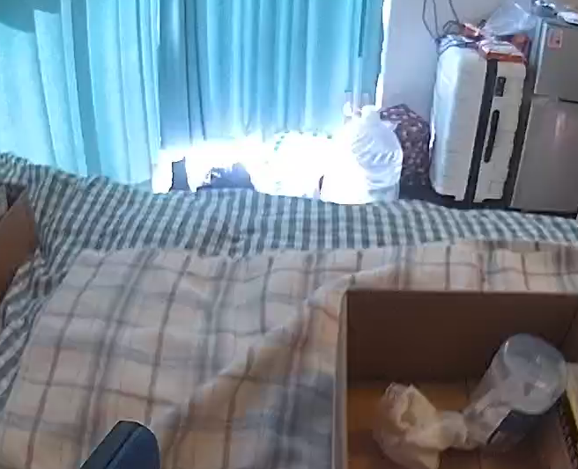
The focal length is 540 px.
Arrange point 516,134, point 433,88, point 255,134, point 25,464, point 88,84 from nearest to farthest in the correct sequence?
1. point 25,464
2. point 88,84
3. point 516,134
4. point 433,88
5. point 255,134

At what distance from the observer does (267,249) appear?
0.657 m

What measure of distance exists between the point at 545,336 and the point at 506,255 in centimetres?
17.7

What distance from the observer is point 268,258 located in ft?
2.078

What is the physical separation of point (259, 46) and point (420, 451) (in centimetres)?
218.3

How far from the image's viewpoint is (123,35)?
1701mm

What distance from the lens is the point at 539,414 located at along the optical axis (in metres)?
0.379

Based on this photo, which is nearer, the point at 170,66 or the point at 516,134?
the point at 516,134

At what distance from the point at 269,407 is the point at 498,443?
0.196 meters

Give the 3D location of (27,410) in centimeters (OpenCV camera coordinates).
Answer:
(-23.9, 14.9, 42.7)

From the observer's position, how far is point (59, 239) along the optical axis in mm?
680

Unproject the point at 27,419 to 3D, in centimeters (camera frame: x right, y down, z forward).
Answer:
(-23.6, 15.5, 42.0)

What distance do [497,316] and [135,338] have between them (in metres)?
0.338

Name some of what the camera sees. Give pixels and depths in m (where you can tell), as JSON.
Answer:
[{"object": "crumpled cloth", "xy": [415, 437], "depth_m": 0.391}, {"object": "open cardboard box", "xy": [463, 314], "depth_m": 0.439}, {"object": "bed", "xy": [190, 305], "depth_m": 0.563}, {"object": "clear plastic jar", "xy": [521, 389]}]

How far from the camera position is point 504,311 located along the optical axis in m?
0.435

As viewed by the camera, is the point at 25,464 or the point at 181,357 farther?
the point at 181,357

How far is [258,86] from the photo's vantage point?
2411mm

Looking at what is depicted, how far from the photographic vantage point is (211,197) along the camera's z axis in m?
0.786
